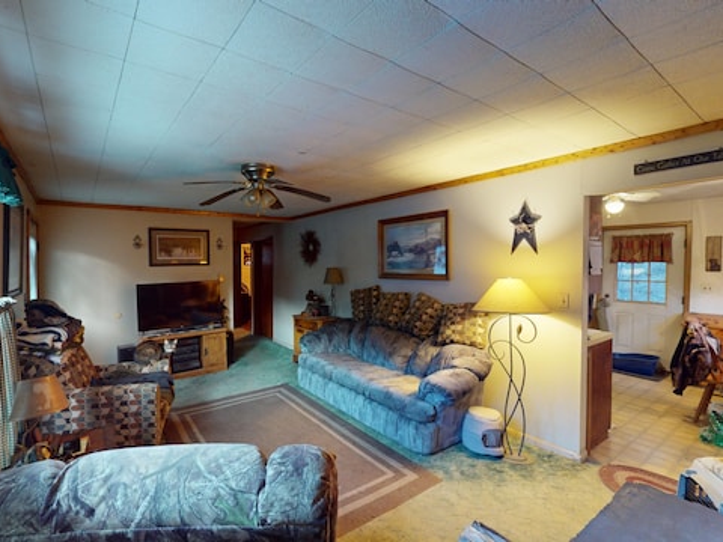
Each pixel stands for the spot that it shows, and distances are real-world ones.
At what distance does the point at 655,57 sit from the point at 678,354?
11.6 ft

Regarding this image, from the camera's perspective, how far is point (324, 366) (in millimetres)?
3948

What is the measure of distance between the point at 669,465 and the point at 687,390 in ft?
7.45

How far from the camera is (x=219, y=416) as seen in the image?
11.4 feet

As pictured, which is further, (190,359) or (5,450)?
(190,359)

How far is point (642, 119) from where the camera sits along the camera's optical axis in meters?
2.30

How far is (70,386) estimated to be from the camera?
2.30m

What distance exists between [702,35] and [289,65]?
1567mm

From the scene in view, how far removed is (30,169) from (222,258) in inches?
116

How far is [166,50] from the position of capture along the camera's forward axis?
1.33 meters

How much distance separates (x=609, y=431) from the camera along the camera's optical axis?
352 centimetres

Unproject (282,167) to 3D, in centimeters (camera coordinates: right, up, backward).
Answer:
(-70, 89, -304)

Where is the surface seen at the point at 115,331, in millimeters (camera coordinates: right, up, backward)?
(-3471, -855, -4663)

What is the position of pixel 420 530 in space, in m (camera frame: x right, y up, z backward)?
(0.33, -1.50, -2.12)

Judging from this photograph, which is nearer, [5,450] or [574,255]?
[5,450]

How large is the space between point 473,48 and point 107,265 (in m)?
5.11

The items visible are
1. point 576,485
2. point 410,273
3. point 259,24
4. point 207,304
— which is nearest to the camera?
point 259,24

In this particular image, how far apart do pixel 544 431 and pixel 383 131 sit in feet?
9.17

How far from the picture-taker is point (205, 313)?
5.15 metres

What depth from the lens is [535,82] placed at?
5.82ft

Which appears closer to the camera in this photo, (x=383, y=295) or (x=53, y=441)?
(x=53, y=441)

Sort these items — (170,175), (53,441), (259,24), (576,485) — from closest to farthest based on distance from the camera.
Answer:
1. (259,24)
2. (53,441)
3. (576,485)
4. (170,175)

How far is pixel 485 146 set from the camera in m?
2.71
